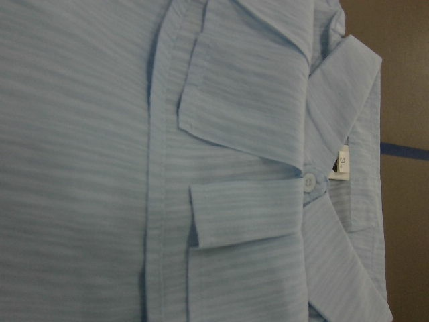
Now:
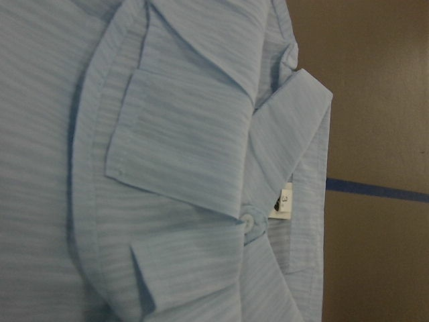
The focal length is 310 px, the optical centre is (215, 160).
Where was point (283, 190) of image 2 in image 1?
[341, 152]
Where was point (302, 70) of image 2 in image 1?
[350, 36]
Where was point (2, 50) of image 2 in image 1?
[91, 15]
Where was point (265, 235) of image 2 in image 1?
[327, 194]
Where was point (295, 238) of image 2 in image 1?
[355, 199]
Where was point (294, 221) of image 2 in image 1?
[353, 182]
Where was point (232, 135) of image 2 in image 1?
[292, 94]
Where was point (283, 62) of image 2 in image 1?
[332, 28]
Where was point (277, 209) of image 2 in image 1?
[335, 171]
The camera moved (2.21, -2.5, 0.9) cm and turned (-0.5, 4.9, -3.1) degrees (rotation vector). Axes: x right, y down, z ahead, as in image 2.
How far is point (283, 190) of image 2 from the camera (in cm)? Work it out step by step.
Same point in image 1: (341, 152)
Lens distortion: small
Without the rotation = (341, 152) rotated by (0.5, -4.9, 3.1) degrees = (311, 155)
Shift in y = 155 - 190 = -35 px
Pixels from centre = 155 - 160 = -5 px
Depth = (focal length * move down - pixels from centre * move ahead) / shift = (310 * (-2.5) - (-5) * 0.9) / (-35) = (-775 - (-4.5)) / (-35) = -770.5 / (-35) = 22.0 cm
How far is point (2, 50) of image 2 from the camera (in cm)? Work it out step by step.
Same point in image 1: (91, 15)
Lens distortion: small
Without the rotation = (91, 15) rotated by (0.5, -4.9, 3.1) degrees = (67, -1)
Shift in x = 67 - 2 = 65 px
Pixels from centre = 67 - 215 = -148 px
Depth = (focal length * move right - pixels from centre * move ahead) / shift = (310 * 2.21 - (-148) * 0.9) / 65 = (685.1 - (-133.2)) / 65 = 818.3 / 65 = 12.6 cm
